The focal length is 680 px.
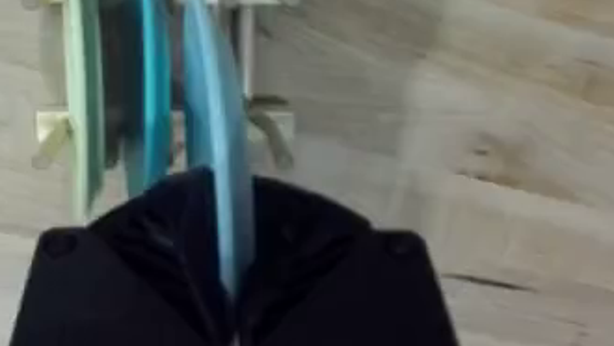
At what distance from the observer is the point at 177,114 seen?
322mm

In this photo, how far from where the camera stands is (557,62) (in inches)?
14.60

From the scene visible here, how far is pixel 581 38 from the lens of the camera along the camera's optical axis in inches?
14.52

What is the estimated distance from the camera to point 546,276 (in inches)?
16.36

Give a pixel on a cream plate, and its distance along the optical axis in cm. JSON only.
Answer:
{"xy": [75, 53], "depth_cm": 21.3}

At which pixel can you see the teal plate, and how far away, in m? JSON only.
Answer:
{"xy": [144, 60], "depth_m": 0.223}

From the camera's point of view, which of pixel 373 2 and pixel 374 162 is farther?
pixel 374 162

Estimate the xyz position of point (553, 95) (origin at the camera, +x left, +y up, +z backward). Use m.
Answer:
(-0.129, 0.041, -0.377)

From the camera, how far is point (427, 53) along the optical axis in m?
0.356

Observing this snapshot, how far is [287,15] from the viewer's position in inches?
13.22

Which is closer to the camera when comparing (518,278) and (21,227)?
(21,227)

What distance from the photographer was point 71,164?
341mm

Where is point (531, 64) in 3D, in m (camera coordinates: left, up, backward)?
(-0.115, 0.057, -0.369)

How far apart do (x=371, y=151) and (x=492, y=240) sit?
0.299ft

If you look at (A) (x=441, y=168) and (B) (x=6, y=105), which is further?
(A) (x=441, y=168)

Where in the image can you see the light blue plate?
(209, 136)

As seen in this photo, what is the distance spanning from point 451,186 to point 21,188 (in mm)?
230

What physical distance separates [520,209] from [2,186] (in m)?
0.281

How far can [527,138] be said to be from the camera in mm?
383

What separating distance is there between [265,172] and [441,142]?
96 mm
